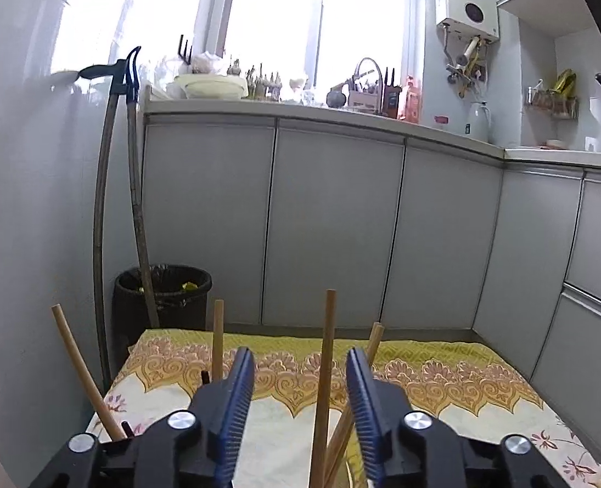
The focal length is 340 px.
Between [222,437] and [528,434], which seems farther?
[528,434]

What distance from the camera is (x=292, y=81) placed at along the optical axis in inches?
59.64

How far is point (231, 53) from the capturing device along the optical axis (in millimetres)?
1528

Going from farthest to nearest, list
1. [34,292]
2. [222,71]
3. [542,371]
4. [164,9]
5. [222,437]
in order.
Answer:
[222,71]
[164,9]
[542,371]
[34,292]
[222,437]

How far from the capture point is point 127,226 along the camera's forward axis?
874 millimetres

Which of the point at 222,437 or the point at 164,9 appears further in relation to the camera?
the point at 164,9

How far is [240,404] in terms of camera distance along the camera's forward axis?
91 millimetres

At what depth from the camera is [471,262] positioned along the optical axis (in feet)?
3.657

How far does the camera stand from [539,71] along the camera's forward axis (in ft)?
3.962

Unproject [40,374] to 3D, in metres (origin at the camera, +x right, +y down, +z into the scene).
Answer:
(-0.461, 0.216, 0.432)

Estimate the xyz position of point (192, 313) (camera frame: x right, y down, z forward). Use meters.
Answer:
(-0.260, 0.163, 0.774)

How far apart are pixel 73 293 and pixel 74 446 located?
664 millimetres

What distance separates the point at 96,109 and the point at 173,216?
43.8cm

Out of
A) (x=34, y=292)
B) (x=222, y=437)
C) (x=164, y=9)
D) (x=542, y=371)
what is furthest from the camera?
(x=164, y=9)

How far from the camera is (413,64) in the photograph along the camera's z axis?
5.078 feet

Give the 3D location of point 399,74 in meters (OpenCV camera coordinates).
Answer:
(0.517, -0.908, 1.582)

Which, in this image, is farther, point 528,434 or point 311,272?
point 311,272

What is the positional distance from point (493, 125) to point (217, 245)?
1.453 m

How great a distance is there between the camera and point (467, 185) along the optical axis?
3.455 feet

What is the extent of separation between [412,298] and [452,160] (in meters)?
0.494

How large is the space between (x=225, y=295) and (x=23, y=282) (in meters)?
0.679

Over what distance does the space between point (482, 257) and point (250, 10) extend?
164.5 centimetres

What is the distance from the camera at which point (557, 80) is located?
1.182 metres
